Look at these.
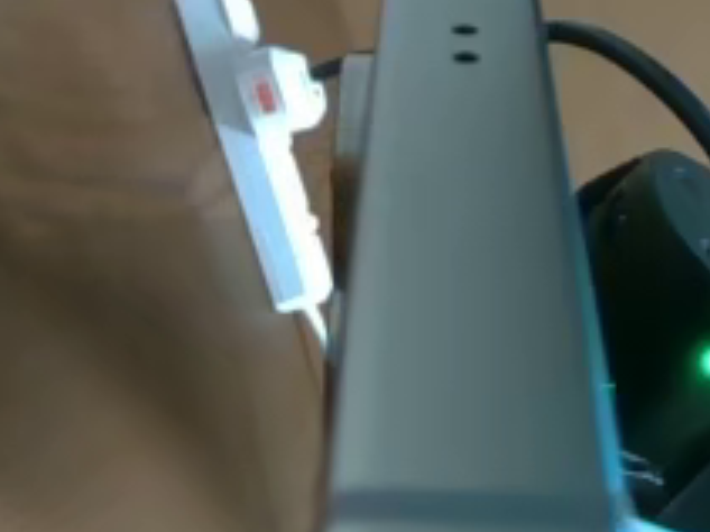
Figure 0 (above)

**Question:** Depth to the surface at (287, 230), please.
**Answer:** approx. 674 millimeters

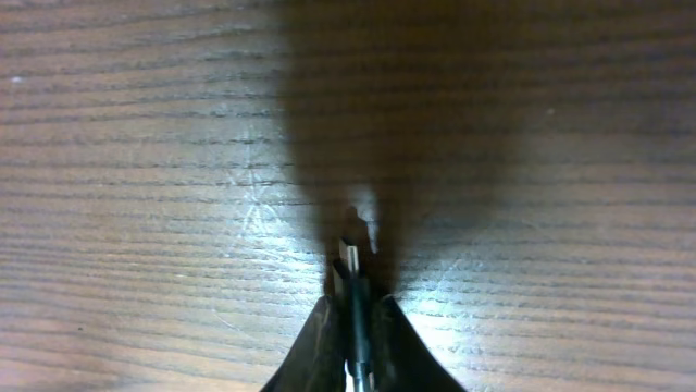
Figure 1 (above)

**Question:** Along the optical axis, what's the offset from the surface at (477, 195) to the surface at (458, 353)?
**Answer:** approx. 27 millimeters

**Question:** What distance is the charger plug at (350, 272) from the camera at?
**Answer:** approx. 87 millimeters

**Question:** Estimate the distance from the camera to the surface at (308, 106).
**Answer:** approx. 69 millimeters

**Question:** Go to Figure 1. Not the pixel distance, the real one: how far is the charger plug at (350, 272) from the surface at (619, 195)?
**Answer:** approx. 60 millimeters

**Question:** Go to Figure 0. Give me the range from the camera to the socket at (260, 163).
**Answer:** approx. 670 millimeters

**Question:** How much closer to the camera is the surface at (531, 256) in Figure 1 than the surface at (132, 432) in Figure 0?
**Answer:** 395 millimeters

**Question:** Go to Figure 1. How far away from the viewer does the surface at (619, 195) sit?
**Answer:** approx. 70 millimeters

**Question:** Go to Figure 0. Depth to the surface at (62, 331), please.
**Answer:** approx. 448 millimeters

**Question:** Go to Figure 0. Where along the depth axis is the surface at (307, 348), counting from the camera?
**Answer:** approx. 716 millimeters

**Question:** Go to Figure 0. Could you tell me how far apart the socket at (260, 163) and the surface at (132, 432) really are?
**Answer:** approx. 239 millimeters

